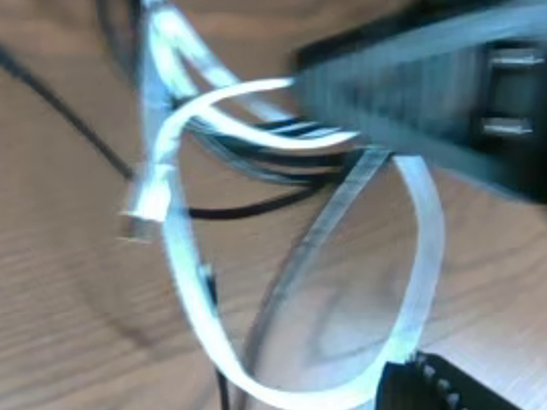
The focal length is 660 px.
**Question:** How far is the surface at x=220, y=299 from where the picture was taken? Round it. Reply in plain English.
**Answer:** As far as I can tell, the surface at x=220, y=299 is 0.40m from the camera.

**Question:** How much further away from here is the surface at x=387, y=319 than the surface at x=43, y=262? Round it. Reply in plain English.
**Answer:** With the surface at x=43, y=262 set to zero depth, the surface at x=387, y=319 sits at 0.23m.

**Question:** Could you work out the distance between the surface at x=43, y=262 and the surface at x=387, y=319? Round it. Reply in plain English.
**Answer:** The vector from the surface at x=43, y=262 to the surface at x=387, y=319 has a length of 0.31m.

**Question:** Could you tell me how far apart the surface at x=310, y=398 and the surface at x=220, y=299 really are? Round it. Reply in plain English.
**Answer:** Straight-line distance, the surface at x=310, y=398 to the surface at x=220, y=299: 0.11m.

